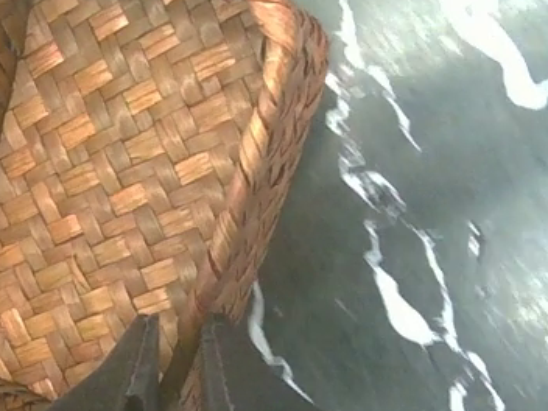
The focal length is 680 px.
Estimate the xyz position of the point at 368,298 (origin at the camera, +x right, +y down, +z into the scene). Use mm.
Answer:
(28, 28, 207)

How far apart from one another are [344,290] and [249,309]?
0.03 meters

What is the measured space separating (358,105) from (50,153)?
0.311ft

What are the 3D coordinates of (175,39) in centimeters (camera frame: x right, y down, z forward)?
(-2.9, -4.8, 19.6)

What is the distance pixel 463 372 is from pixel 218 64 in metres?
0.12

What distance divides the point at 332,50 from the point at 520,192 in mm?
66

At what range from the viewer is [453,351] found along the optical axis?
205mm

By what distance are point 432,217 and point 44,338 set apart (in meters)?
0.13

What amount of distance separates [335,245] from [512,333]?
0.06 meters

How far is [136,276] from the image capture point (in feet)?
0.68

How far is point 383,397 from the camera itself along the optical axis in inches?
8.28

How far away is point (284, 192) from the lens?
190 mm

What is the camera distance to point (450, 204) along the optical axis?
20.0 cm

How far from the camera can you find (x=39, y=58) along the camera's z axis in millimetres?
203

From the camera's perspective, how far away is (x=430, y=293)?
20.4 centimetres

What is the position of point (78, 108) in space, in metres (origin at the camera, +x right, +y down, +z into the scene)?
(-0.060, -0.030, 0.203)

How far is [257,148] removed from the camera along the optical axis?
0.445ft

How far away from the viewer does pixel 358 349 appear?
0.21 meters
